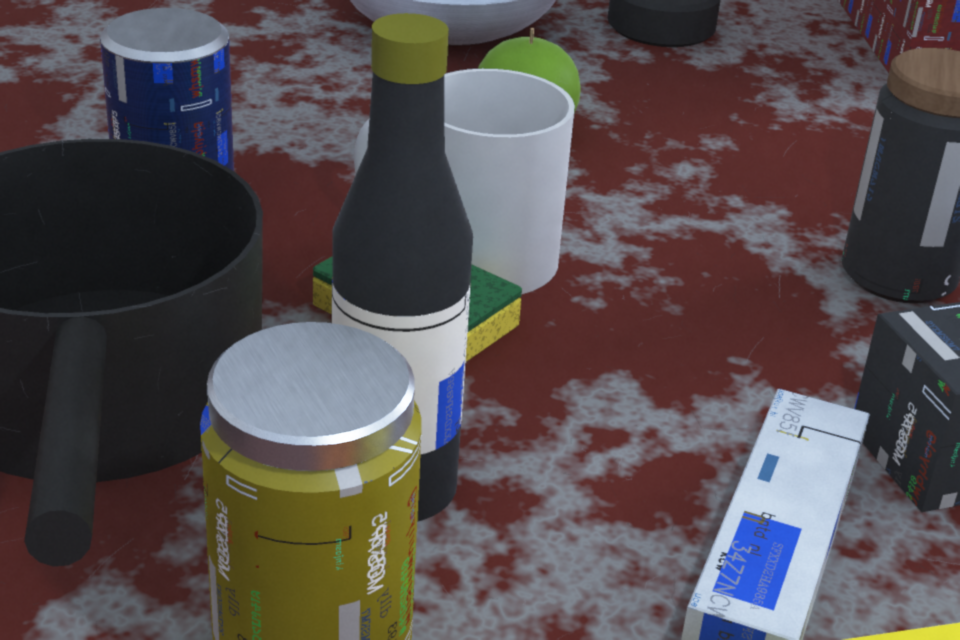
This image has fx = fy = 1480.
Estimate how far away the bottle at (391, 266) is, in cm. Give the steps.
Physical span ≈ 5.8 cm
Endpoints: (332, 265), (470, 269)
Span in pixels = √((470 − 332)² + (269 − 265)²) = 138 px
Distance from the camera = focal length × physical span / span in pixels = 1480 × 5.8 / 138 = 62.2 cm
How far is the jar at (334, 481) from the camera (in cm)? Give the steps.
Physical span ≈ 7.7 cm
Endpoints: (203, 481), (418, 481)
Span in pixels = 418 − 203 = 215 px
Distance from the camera = focal length × physical span / span in pixels = 1480 × 7.7 / 215 = 53.0 cm
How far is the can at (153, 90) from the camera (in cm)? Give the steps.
Physical span ≈ 7.2 cm
Endpoints: (105, 92), (230, 88)
Span in pixels = √((230 − 105)² + (92 − 88)²) = 125 px
Distance from the camera = focal length × physical span / span in pixels = 1480 × 7.2 / 125 = 85.2 cm
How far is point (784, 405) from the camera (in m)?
0.715
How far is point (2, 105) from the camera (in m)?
1.015
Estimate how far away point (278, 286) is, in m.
0.845
